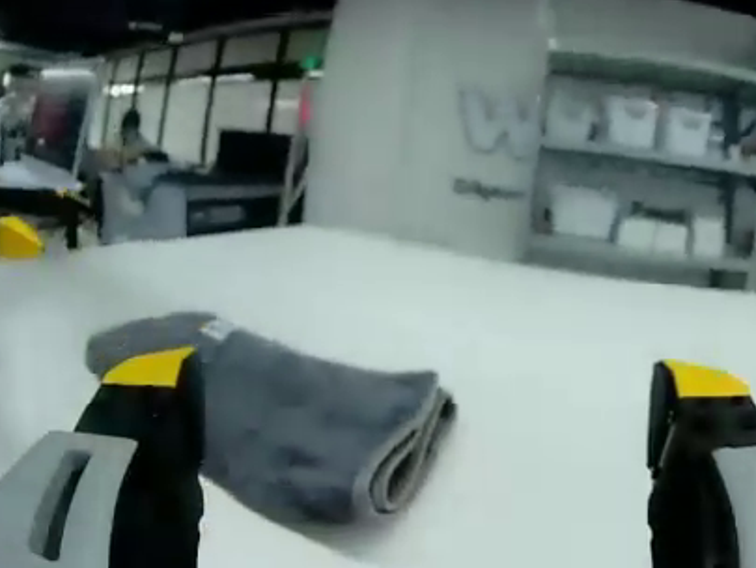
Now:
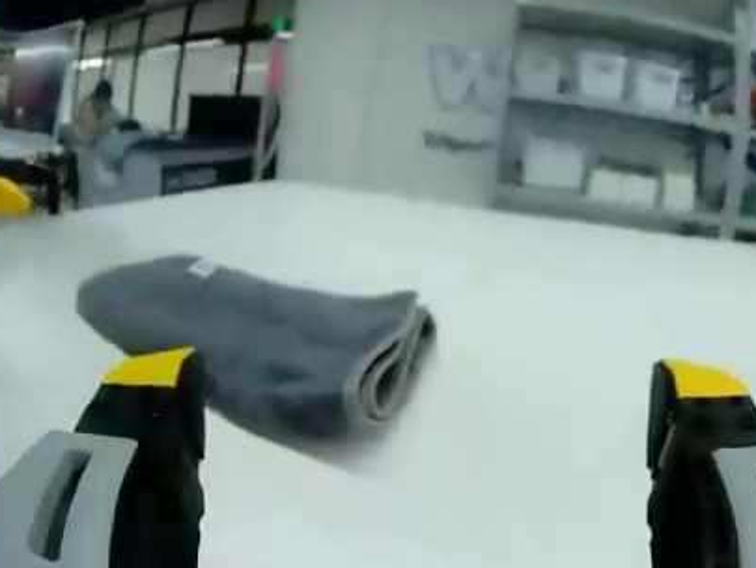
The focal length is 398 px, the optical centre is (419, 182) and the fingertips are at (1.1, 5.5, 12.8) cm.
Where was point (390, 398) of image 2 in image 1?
[402, 491]
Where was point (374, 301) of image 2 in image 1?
[393, 378]
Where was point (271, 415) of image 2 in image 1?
[281, 502]
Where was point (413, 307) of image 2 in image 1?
[433, 388]
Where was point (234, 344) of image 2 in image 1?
[246, 420]
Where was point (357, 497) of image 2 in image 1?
out of view
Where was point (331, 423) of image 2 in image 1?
[342, 513]
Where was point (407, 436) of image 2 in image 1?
[421, 526]
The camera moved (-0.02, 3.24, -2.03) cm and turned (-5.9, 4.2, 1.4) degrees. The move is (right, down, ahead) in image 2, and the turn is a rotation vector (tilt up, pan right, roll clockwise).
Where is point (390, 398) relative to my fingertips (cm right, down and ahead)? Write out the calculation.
Same point in image 1: (402, 491)
Lens distortion: too large to triangulate
Depth: about 24.8 cm
Right of the camera: about -2.0 cm
Down from the camera: about 15.1 cm
Offset = (right, down, depth) - fingertips = (-2.0, 15.1, 24.8) - (1.1, 5.5, 12.8) = (-3.1, 9.6, 12.0) cm
Would the fingertips close on that exact spot? no
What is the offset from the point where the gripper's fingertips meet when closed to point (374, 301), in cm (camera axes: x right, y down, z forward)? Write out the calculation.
Same point in image 1: (393, 378)
Lens distortion: too large to triangulate
Depth: about 37.0 cm
Right of the camera: about -4.4 cm
Down from the camera: about 11.5 cm
Offset = (right, down, depth) - fingertips = (-4.4, 11.5, 37.0) - (1.1, 5.5, 12.8) = (-5.5, 6.0, 24.2) cm
Would the fingertips close on that exact spot? no
